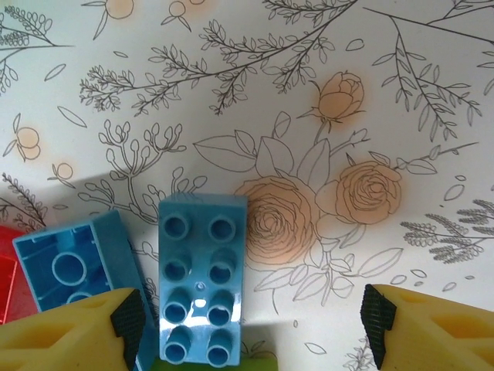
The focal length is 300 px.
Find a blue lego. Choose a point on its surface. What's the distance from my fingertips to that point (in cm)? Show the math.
Where the fingertips would meet: pixel (253, 300), depth ~ 9.3 cm
Blue lego: pixel (203, 227), depth ~ 10.6 cm
Ahead = object depth - fingertip depth = 10.6 - 9.3 = 1.3 cm
Right of the fingertips ~ -1.7 cm
Down from the fingertips ~ -2.1 cm
Total distance = sqrt(ahead**2 + right**2 + down**2) = sqrt(1.3**2 + (-1.7)**2 + (-2.1)**2) = 3.0 cm
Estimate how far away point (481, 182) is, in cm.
11.9
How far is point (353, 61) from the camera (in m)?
0.115
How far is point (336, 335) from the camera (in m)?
0.132
